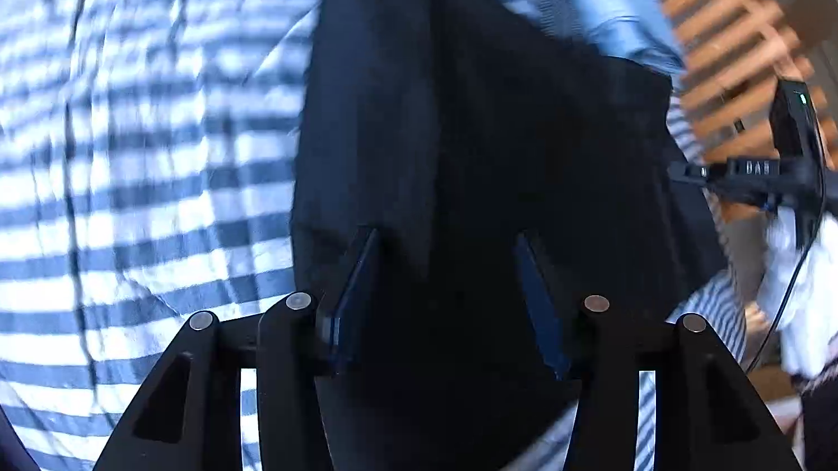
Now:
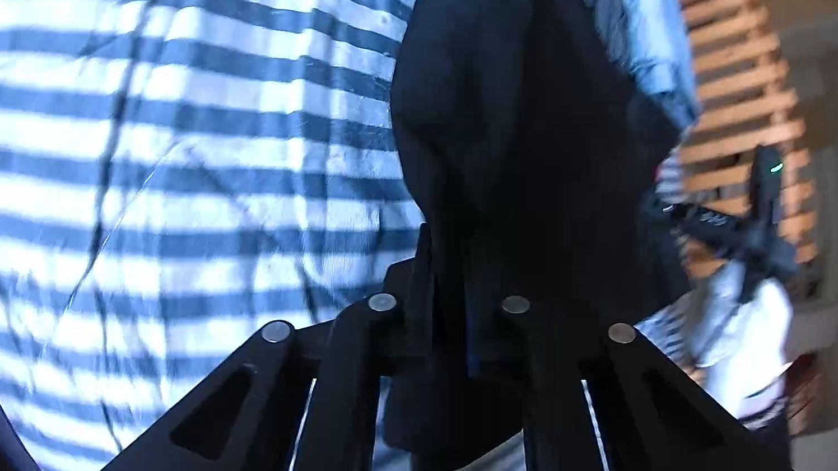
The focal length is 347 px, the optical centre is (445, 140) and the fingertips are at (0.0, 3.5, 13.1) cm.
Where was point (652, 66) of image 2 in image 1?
[613, 28]
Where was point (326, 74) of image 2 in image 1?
[232, 176]
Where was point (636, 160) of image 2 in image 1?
[632, 133]
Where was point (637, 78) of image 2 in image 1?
[599, 46]
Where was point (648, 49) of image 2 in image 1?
[603, 11]
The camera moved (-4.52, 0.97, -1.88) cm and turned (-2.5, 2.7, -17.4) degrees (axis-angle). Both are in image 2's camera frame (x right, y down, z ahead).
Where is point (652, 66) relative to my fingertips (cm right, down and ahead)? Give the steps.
In image 1: (613, 28)
Lens distortion: too large to triangulate
Depth: about 27.6 cm
Right of the camera: about 19.4 cm
Down from the camera: about -6.9 cm
From the fingertips = (right, down, depth) - fingertips = (19.4, -6.9, 27.6) - (0.0, 3.5, 13.1) = (19.4, -10.4, 14.5) cm
Between the fingers? no
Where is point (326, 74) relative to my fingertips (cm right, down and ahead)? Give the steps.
In image 1: (232, 176)
Lens distortion: too large to triangulate
Depth: about 13.9 cm
Right of the camera: about -5.0 cm
Down from the camera: about -2.8 cm
From the fingertips = (right, down, depth) - fingertips = (-5.0, -2.8, 13.9) - (0.0, 3.5, 13.1) = (-5.0, -6.3, 0.8) cm
Between the fingers? no
